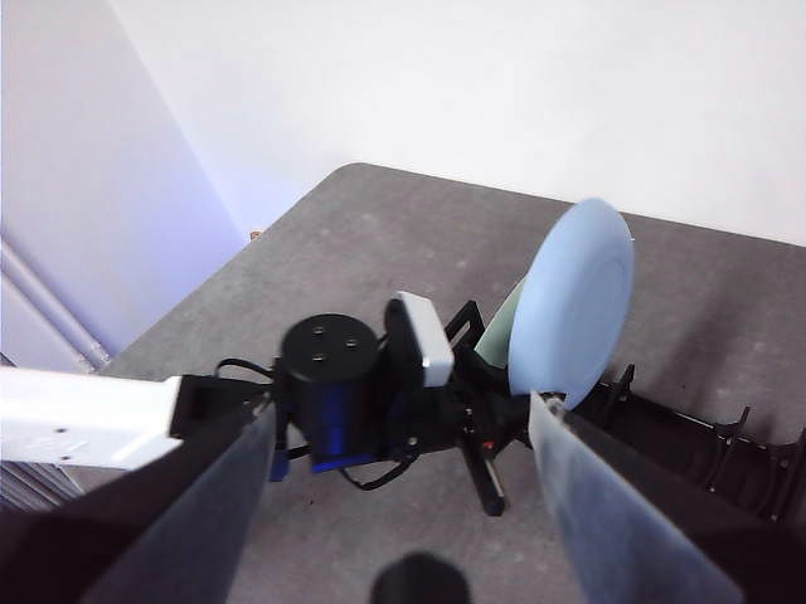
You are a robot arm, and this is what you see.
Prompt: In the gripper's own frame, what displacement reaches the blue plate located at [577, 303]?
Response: Right by 11.9 cm; down by 7.7 cm; forward by 26.3 cm.

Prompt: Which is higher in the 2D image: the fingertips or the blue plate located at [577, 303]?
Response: The blue plate located at [577, 303].

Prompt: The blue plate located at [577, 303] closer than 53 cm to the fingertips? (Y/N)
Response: Y.

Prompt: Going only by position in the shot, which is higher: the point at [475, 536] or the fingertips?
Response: The fingertips.

